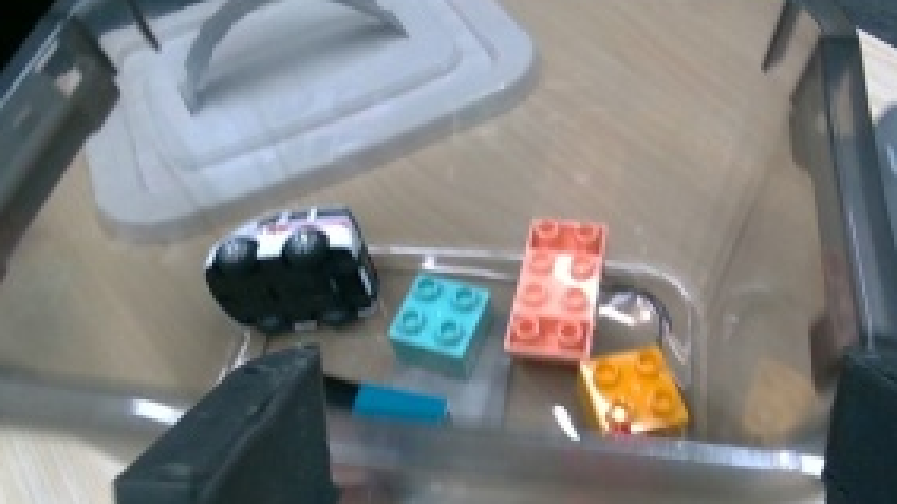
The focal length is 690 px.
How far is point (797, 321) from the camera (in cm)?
17.1
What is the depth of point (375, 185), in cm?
34.1
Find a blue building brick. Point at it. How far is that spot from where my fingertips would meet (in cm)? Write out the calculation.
Where the fingertips would meet: pixel (569, 379), depth ≈ 11.2 cm
Blue building brick: pixel (438, 328), depth ≈ 26.3 cm
Ahead = object depth - fingertip depth = 26.3 - 11.2 = 15.1 cm
Right of the fingertips ≈ -3.8 cm
Down from the fingertips ≈ -1.1 cm
Total distance = √(ahead² + right² + down²) = √(15.1² + (-3.8)² + (-1.1)²) = 15.6 cm
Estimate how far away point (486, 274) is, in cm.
30.4
